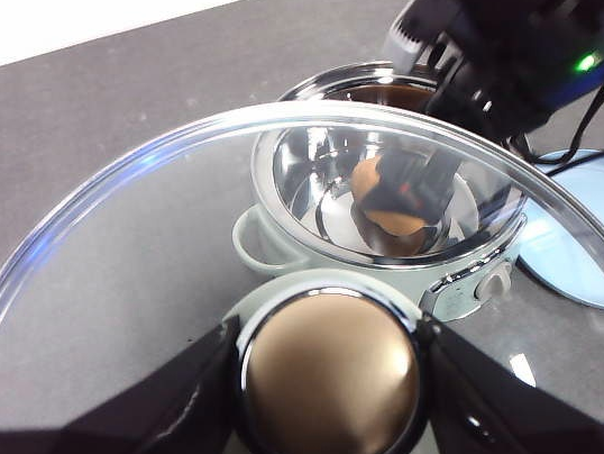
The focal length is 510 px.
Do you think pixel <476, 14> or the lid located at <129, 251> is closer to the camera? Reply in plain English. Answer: Should be pixel <476, 14>.
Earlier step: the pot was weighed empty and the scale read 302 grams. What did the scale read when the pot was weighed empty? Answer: 302 grams
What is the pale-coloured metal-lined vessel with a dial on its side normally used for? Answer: It is normally used for cooking food.
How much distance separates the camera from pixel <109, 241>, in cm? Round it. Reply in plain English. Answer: Close to 57 centimetres.
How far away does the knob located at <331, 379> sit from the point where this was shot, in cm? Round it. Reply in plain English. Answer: Depth: 10 centimetres.
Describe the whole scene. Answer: A clear glass lid with a brown-topped knob is in the foreground, close to the camera. Behind it, a pale cooking pot with a shiny metal interior sits on a grey surface with an orange-brown item inside. A dark robotic arm with a green light reaches in from the upper right, near a light blue plate.
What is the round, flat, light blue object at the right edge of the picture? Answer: A plate
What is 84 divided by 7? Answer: 12
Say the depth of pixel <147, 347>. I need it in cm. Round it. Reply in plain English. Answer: 49 centimetres.
